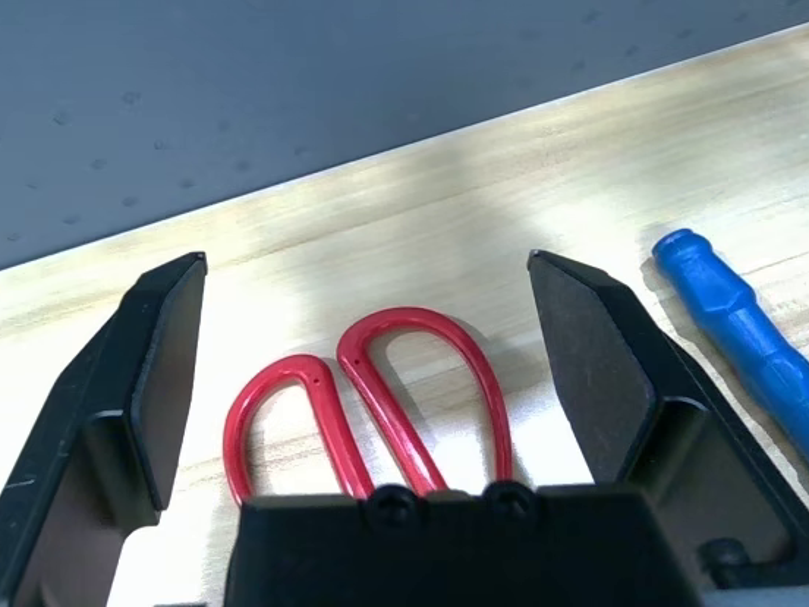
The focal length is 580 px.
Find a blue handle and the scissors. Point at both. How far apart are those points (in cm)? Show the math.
Blue handle: at (784, 383), depth ≈ 17.6 cm
Scissors: at (305, 371), depth ≈ 19.7 cm
Difference in the image plane ≈ 14.9 cm
Depth difference = 19.7 - 17.6 = 2.1 cm
Straight-line distance = √(difference in the image plane² + depth difference²) = √(14.9² + 2.1²) = 15.0 cm
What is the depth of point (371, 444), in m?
0.19
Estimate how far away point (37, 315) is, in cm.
23.0
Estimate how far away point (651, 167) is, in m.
0.23
